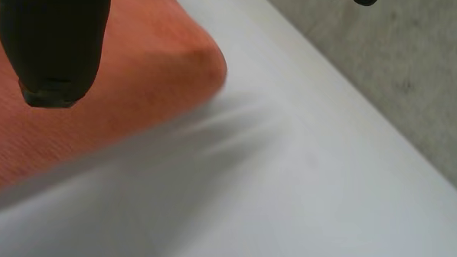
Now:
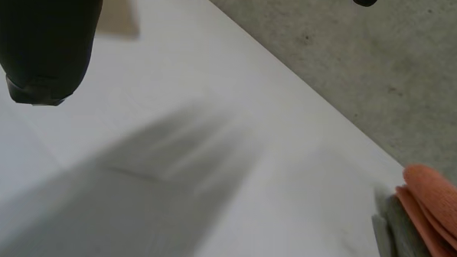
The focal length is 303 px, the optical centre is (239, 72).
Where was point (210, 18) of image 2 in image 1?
[304, 57]
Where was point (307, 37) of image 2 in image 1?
[409, 85]
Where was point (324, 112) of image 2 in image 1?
[426, 177]
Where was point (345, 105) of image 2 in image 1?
[450, 169]
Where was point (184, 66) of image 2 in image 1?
[286, 128]
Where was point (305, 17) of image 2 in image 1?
[410, 63]
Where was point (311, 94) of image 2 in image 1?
[409, 152]
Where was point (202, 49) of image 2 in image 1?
[300, 102]
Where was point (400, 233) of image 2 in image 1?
out of view
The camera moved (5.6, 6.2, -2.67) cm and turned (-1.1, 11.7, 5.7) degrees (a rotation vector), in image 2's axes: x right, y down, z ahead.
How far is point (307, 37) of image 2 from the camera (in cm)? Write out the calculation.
In image 1: (409, 85)
Lens distortion: small
With the camera's turn undone = (409, 85) rotated by (1.1, -11.7, -5.7) degrees = (335, 66)
Parallax in y = 66 - 37 = 29 px
Pixels from centre = 66 - 72 = -6 px
Depth = (focal length · move down - pixels from centre · move ahead) / parallax = (303 · 6.2 - (-6) · (-2.67)) / 29 = (1878.6 - 16.02) / 29 = 1862.58 / 29 = 64.2 cm
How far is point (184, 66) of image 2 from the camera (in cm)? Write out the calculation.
In image 1: (286, 128)
Lens distortion: small
With the camera's turn undone = (286, 128) rotated by (1.1, -11.7, -5.7) degrees = (229, 120)
Parallax in y = 120 - 66 = 54 px
Pixels from centre = 120 - 72 = 48 px
Depth = (focal length · move down - pixels from centre · move ahead) / parallax = (303 · 6.2 - 48 · (-2.67)) / 54 = (1878.6 - (-128.16)) / 54 = 2006.76 / 54 = 37.2 cm
